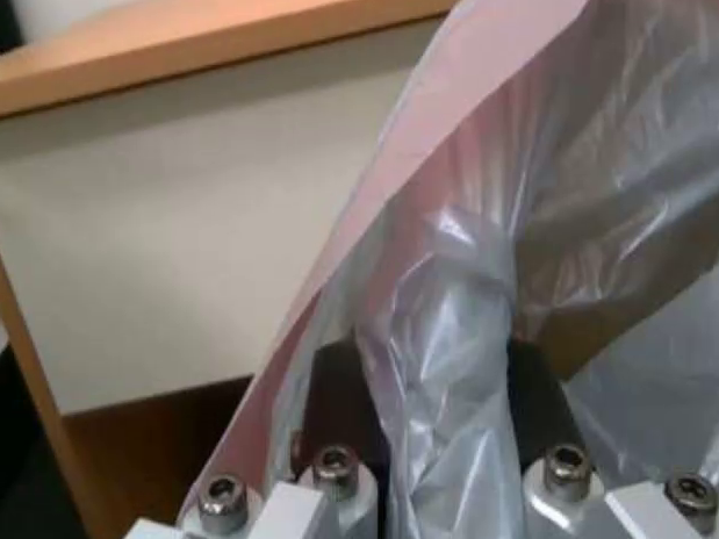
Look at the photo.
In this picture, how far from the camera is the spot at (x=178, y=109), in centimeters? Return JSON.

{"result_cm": 31.4}

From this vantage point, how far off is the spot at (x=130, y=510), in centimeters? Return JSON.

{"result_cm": 45.3}

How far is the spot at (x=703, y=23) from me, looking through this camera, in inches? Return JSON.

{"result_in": 5.2}

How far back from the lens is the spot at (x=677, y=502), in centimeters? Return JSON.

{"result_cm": 8.3}

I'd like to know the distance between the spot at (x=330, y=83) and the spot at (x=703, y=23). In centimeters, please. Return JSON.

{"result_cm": 20.7}

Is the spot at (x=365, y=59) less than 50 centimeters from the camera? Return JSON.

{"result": true}

